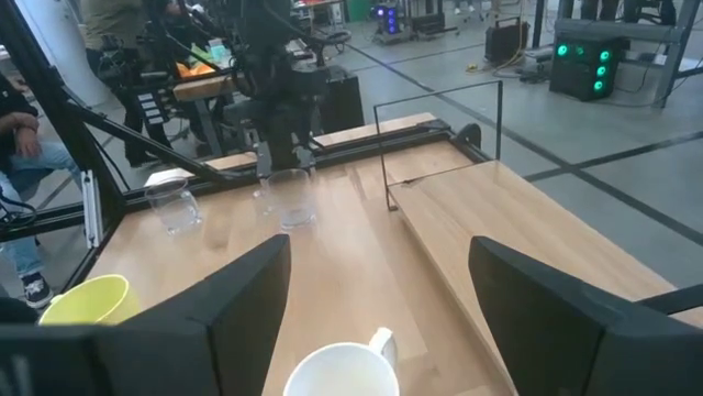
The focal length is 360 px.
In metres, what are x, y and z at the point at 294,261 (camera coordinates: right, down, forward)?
(-0.082, 0.098, 0.530)

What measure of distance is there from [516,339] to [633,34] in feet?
12.133

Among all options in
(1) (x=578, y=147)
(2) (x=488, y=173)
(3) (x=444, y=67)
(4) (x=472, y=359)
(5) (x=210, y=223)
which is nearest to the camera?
(4) (x=472, y=359)

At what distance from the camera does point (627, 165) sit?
2082 millimetres

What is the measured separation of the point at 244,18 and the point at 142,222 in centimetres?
47.2

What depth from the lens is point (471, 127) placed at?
2.489 feet

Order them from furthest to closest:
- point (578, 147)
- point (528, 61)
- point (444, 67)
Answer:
1. point (444, 67)
2. point (528, 61)
3. point (578, 147)

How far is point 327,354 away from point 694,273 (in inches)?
68.40

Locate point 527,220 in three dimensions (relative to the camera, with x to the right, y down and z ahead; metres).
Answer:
(0.232, 0.033, 0.460)

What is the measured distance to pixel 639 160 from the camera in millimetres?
2119

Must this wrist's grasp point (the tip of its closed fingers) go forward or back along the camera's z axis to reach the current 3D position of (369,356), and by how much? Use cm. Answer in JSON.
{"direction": "forward", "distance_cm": 17.2}

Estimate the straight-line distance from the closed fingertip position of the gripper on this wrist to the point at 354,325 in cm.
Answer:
33.4

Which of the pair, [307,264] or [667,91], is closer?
[307,264]

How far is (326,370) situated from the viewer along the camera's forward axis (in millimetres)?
290

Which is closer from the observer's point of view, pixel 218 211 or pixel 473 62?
pixel 218 211

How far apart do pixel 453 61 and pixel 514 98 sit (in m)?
1.233

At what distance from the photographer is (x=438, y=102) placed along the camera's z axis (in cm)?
346.4

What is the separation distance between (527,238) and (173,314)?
44.9 cm

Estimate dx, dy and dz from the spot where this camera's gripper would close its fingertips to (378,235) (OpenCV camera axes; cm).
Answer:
(3.4, 4.4, 44.1)

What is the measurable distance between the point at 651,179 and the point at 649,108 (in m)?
1.157

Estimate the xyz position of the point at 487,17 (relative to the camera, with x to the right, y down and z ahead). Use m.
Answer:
(1.830, -2.370, 4.688)

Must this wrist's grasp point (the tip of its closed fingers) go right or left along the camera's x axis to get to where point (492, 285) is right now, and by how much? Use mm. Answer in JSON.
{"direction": "right", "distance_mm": 27}

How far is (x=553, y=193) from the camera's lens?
1950 millimetres

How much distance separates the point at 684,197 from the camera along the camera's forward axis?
1.767 meters

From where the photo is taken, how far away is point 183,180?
69.0cm

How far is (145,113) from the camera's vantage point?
1894 mm

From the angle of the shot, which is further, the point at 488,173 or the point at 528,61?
the point at 528,61
